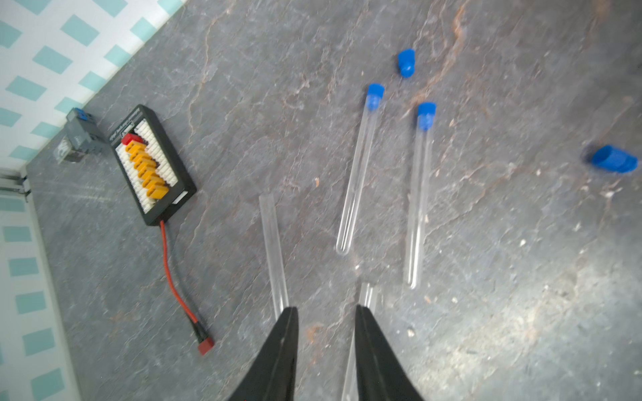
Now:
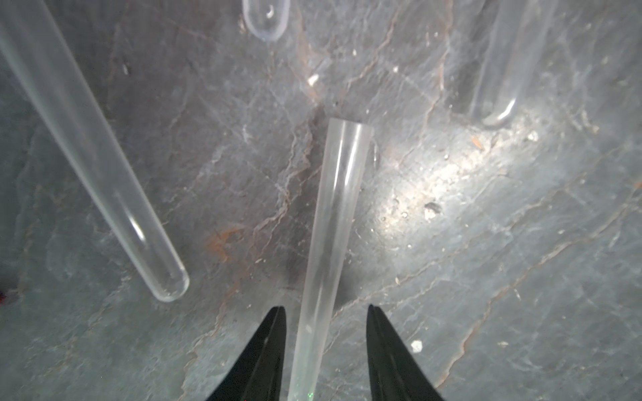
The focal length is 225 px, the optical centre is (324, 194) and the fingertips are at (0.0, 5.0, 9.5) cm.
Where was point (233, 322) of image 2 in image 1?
[309, 384]
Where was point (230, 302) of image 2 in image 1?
[310, 369]
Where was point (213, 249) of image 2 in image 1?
[307, 335]
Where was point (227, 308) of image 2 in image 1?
[307, 373]
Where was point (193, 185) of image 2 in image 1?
[306, 302]
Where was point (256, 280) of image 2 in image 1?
[324, 357]
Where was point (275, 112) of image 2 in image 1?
[342, 277]
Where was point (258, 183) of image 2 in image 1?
[332, 305]
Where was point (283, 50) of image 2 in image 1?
[347, 256]
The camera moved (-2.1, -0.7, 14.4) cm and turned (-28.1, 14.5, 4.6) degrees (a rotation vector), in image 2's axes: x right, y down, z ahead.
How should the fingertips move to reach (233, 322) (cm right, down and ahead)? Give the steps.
In image 1: (309, 384)
Lens distortion: small, but non-square pixels can throw off triangulation
Depth ≈ 11.4 cm
Right of the camera ≈ -4.6 cm
Down from the camera ≈ 6.1 cm
Offset = (right, down, depth) − fingertips = (-4.6, 6.1, 11.4) − (0.0, 5.0, 9.5) = (-4.6, 1.1, 1.9) cm
Between the fingers? maybe
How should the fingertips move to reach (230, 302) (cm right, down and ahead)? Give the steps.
In image 1: (310, 369)
Lens distortion: small, but non-square pixels can throw off triangulation
Depth ≈ 11.0 cm
Right of the camera ≈ -4.6 cm
Down from the camera ≈ 5.0 cm
Offset = (right, down, depth) − fingertips = (-4.6, 5.0, 11.0) − (0.0, 5.0, 9.5) = (-4.6, 0.0, 1.5) cm
Between the fingers? maybe
